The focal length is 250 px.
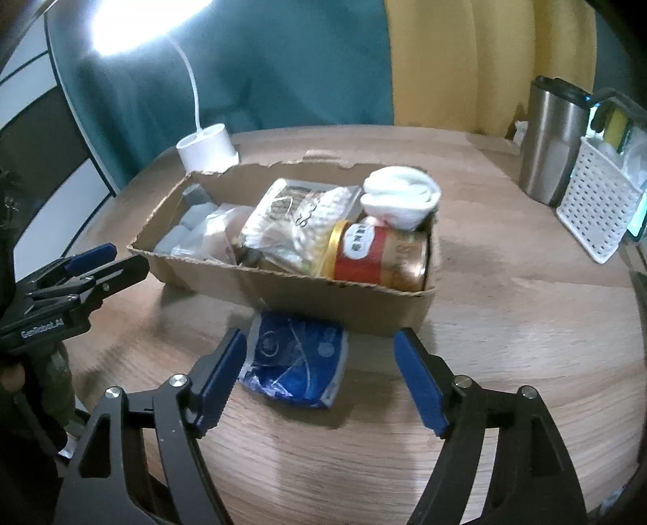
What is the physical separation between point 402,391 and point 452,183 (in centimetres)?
25.8

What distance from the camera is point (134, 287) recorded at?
0.24 m

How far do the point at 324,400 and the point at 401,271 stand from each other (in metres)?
0.09

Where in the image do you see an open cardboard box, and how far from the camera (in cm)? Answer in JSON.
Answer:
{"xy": [324, 301], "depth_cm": 14.5}

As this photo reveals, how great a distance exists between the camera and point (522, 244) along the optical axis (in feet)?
0.65

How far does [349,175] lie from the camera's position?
8.31 inches

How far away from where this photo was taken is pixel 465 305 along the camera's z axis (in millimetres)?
175

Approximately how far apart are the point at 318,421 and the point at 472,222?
23.8 cm

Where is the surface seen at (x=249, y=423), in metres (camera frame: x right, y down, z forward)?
(-0.051, 0.113, 0.144)

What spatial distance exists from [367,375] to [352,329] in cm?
3.5

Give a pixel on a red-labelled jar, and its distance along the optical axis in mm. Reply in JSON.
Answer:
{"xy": [376, 254], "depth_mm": 147}

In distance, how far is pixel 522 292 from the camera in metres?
0.17

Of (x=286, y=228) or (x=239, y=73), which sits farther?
(x=239, y=73)

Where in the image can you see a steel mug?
(550, 141)

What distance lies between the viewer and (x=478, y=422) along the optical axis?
0.05 metres

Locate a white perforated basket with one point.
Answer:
[598, 209]

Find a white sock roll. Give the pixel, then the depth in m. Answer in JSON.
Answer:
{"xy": [400, 198], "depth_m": 0.148}

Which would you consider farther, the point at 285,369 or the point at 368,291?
the point at 285,369

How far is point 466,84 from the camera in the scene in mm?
289

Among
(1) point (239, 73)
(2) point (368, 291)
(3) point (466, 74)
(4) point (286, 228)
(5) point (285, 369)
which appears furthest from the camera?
(1) point (239, 73)

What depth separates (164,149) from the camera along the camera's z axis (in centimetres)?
54.8

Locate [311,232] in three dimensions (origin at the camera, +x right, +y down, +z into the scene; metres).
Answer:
(-0.008, -0.022, 0.175)

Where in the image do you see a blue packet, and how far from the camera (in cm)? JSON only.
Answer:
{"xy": [295, 363], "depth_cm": 15.2}
